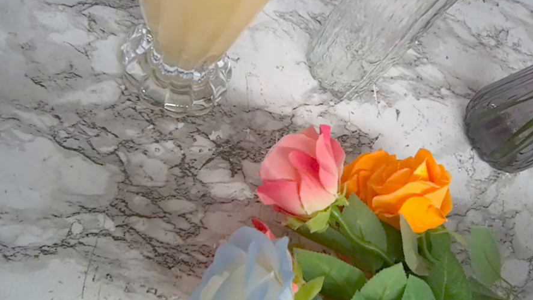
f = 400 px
Side to side, the width of the pink rose at <304, 162> is about 0.052 meters.
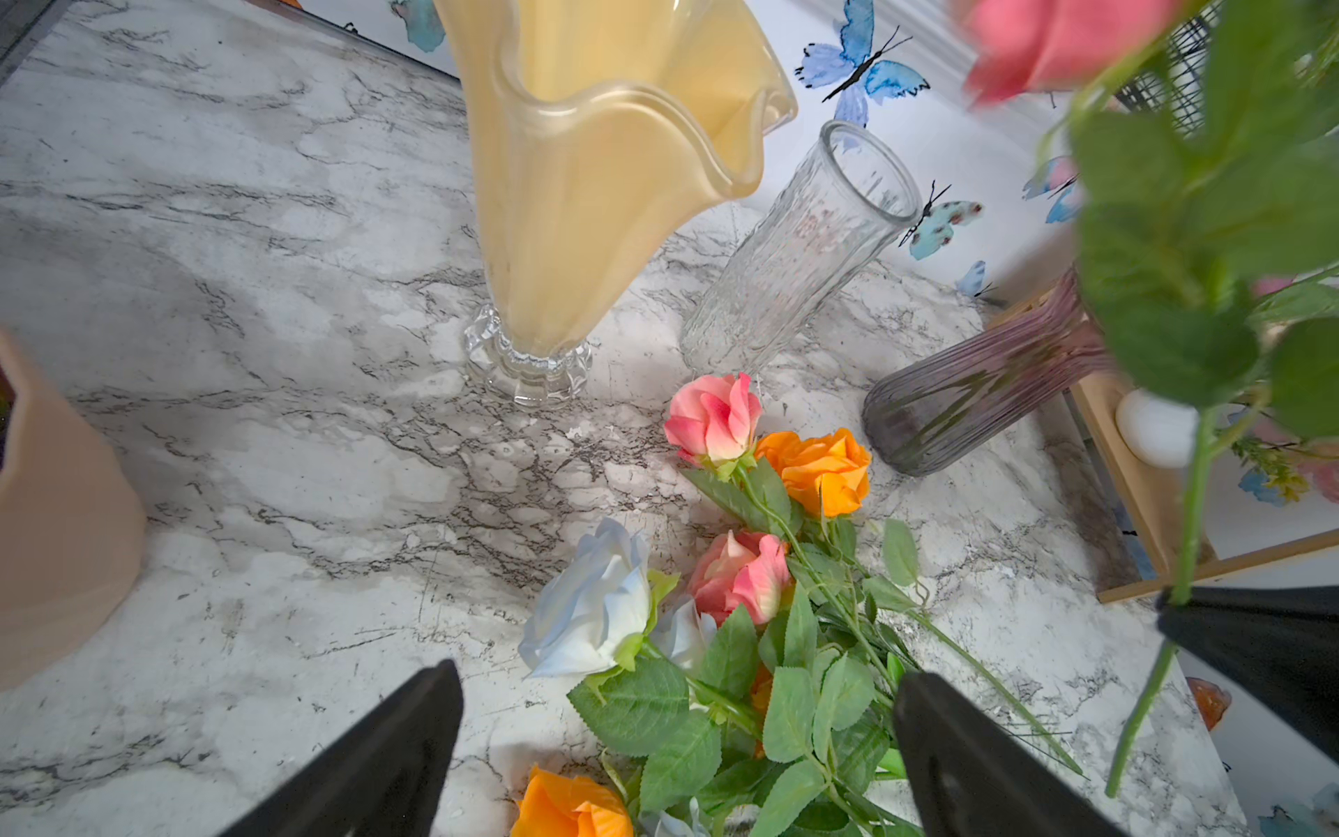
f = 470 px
Side to side, the width of the pale blue-white rose at <593, 608> is about 0.042 meters.
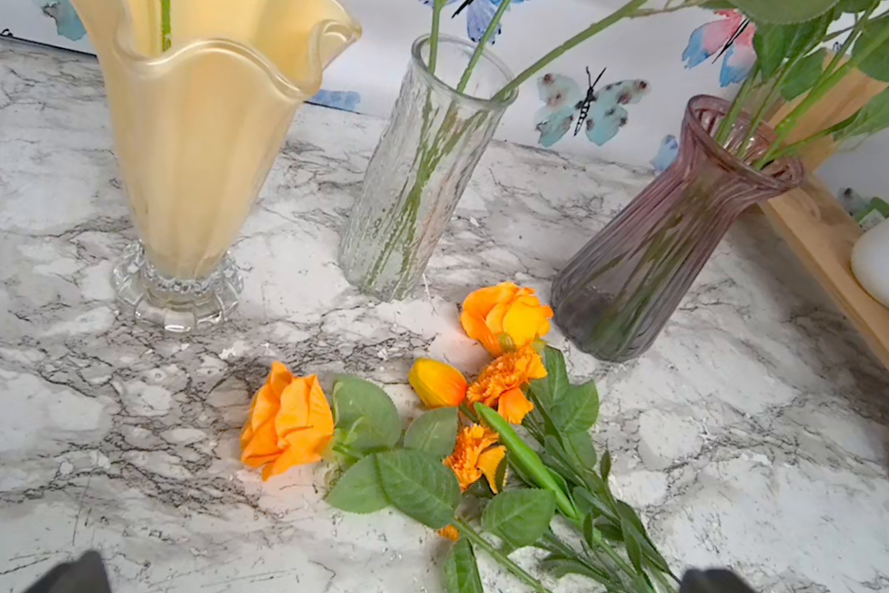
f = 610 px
Side to side, the width of the orange rose at <287, 435> is about 0.051 meters.
